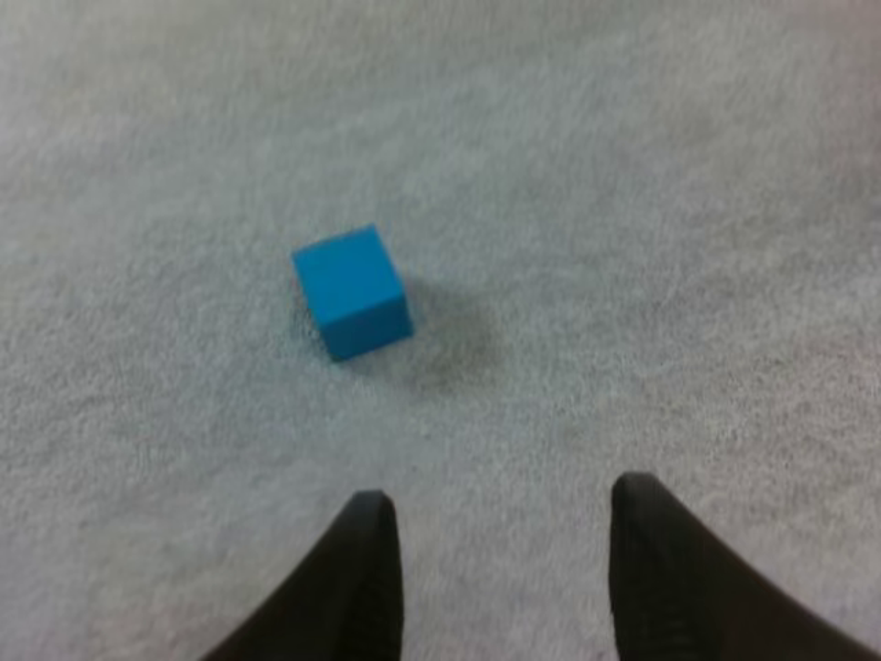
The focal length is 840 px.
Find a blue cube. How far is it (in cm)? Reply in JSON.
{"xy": [353, 292], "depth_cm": 33.3}
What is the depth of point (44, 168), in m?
0.419
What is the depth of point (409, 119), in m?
0.421
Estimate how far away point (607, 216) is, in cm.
38.7
